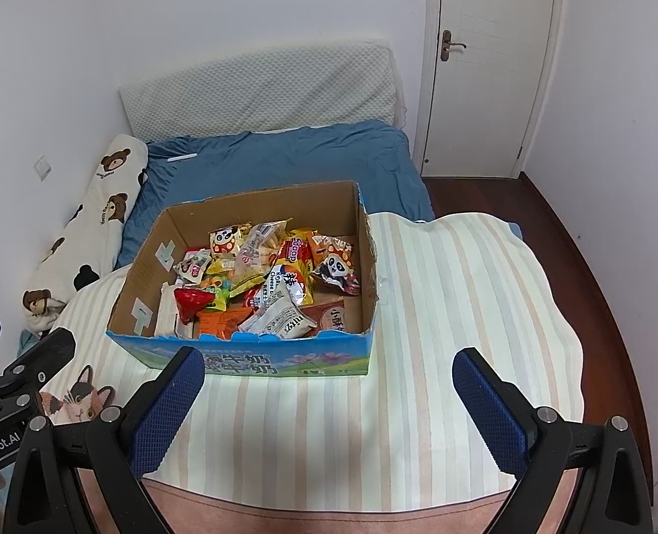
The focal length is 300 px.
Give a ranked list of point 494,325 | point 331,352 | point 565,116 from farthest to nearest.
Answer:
point 565,116, point 494,325, point 331,352

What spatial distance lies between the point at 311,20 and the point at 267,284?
1386 mm

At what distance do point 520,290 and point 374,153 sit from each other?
101.0 cm

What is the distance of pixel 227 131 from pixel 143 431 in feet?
5.480

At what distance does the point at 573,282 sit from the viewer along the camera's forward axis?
51.69 inches

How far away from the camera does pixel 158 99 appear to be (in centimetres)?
124.7

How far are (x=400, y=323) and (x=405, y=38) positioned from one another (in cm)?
150.5

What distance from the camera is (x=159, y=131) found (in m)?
1.386

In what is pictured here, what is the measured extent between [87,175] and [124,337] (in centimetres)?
127.4

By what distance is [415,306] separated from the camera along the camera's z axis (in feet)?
1.275

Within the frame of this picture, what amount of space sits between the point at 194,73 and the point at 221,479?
1.622 m

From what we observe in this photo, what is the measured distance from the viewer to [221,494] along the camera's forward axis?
272 mm

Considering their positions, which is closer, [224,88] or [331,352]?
[331,352]

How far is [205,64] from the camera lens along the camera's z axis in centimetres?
116.1

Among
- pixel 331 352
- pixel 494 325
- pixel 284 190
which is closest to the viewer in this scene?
pixel 331 352

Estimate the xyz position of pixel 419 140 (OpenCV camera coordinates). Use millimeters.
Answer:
(559, -777, 1695)

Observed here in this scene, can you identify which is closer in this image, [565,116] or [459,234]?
[459,234]

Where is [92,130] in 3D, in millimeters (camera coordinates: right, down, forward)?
(-1159, -666, 1031)

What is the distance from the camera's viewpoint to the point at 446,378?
323mm

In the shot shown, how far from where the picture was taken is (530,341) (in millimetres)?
332

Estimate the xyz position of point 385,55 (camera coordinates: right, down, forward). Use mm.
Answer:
(279, -1038, 1204)

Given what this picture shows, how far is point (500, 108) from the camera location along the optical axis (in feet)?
4.857

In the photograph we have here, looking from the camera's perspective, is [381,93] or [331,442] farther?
[381,93]
